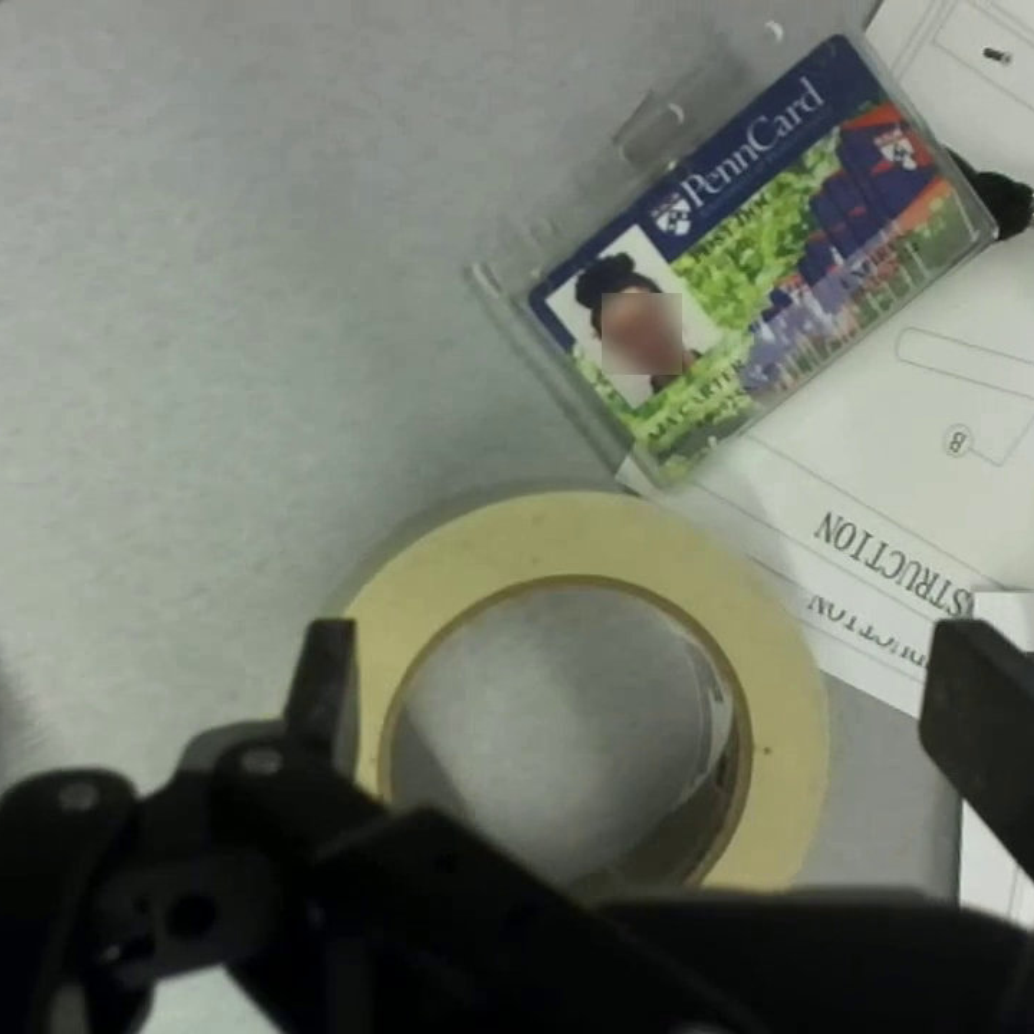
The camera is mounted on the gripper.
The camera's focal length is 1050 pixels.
(1) Sweeping your eyes across this photo in one direction, from which side, right or left, should you start so that the plastic-sleeved card at column 814, row 213 is seen before the tape?
Solution: right
(2) Turning the picture a quarter turn counterclockwise, is the plastic-sleeved card at column 814, row 213 then below or above the tape?
Solution: above
(3) If you cropped rows off the top of the photo one at a time, which of the plastic-sleeved card at column 814, row 213 or the tape would disappear first?
Solution: the plastic-sleeved card
